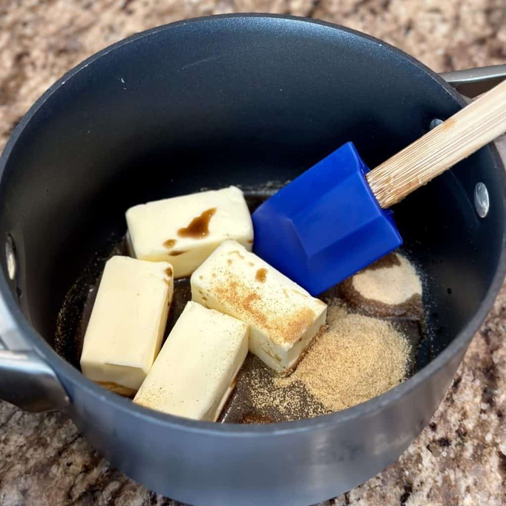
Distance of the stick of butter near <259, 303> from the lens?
~47.6 centimetres

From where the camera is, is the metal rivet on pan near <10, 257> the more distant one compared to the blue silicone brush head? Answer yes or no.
no

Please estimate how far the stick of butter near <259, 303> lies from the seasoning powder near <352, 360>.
~5.4 centimetres

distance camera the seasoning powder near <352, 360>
~47.8 centimetres

